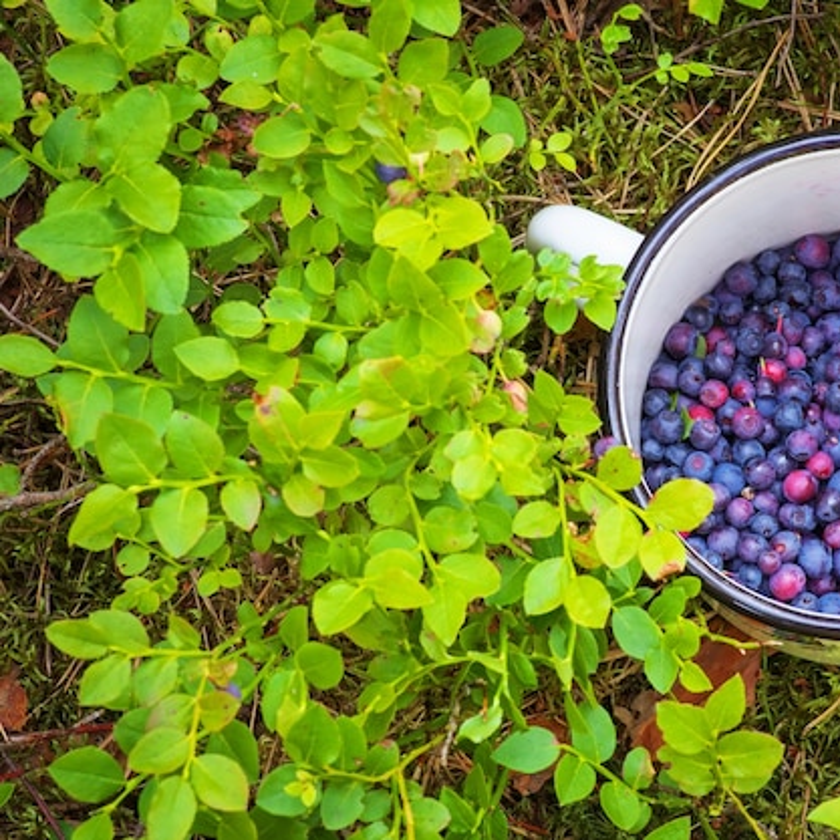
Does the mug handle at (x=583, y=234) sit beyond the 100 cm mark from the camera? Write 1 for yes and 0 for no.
0
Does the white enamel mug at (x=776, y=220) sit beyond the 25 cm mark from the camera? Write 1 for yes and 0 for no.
1
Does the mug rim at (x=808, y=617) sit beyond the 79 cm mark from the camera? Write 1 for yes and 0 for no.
0
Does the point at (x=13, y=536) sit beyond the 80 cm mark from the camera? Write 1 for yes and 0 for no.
0
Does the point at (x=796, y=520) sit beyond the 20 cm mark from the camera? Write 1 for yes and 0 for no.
1
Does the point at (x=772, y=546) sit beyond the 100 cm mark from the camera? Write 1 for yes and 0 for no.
0
